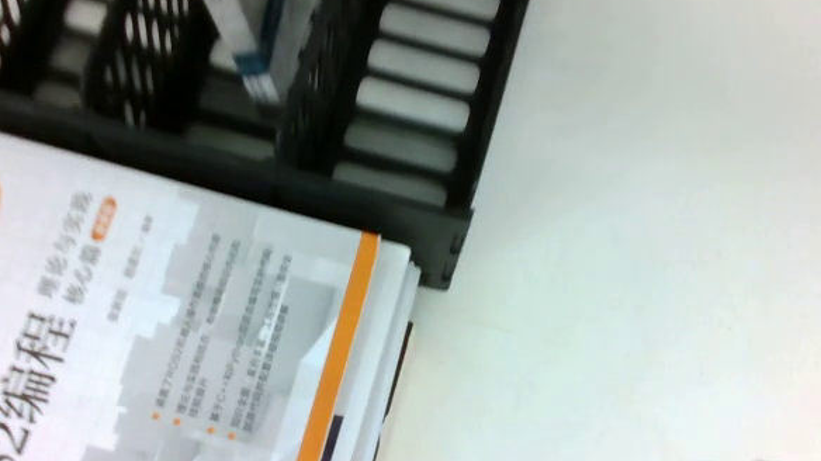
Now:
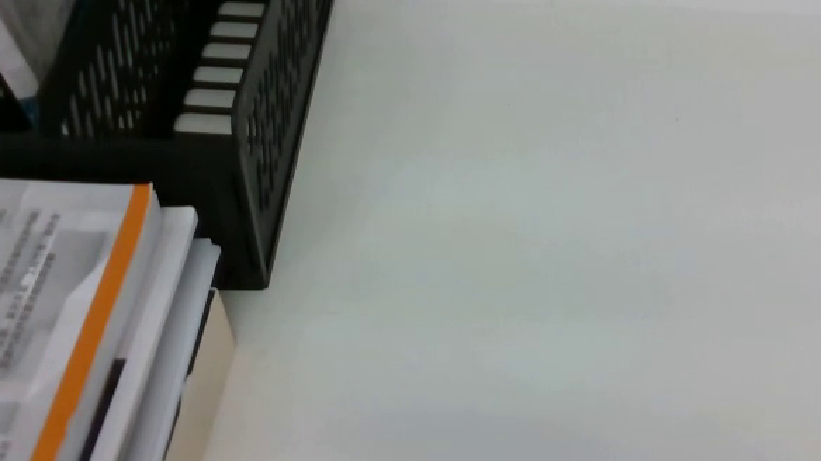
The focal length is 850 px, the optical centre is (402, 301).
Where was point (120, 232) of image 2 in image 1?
[347, 290]
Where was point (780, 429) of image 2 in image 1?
out of view
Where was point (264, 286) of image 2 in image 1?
[448, 286]
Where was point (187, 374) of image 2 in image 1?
[386, 413]
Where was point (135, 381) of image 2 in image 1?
[352, 441]
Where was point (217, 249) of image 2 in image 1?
[418, 272]
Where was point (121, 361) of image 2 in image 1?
[339, 418]
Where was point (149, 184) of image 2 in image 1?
[378, 236]
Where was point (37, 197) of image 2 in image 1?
[268, 230]
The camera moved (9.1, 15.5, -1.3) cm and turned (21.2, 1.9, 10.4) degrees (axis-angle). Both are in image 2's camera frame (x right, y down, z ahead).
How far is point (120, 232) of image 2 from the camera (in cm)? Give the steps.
Match in image 1: (347, 290)
Lens distortion: small
With the camera's turn undone = (347, 290) rotated by (-21.2, -1.9, -10.4) degrees = (343, 631)
Shift in y = 631 - 232 = 399 px
Pixels from centre = 631 - 301 = 330 px
Depth = (focal length * move down - pixels from centre * move ahead) / shift = (850 * 15.5 - 330 * (-1.3)) / 399 = (13175 - (-429)) / 399 = 13604 / 399 = 34.1 cm
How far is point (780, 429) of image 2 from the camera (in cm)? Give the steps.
Match in image 1: out of view, so can't triangulate
Depth ≈ 37.4 cm
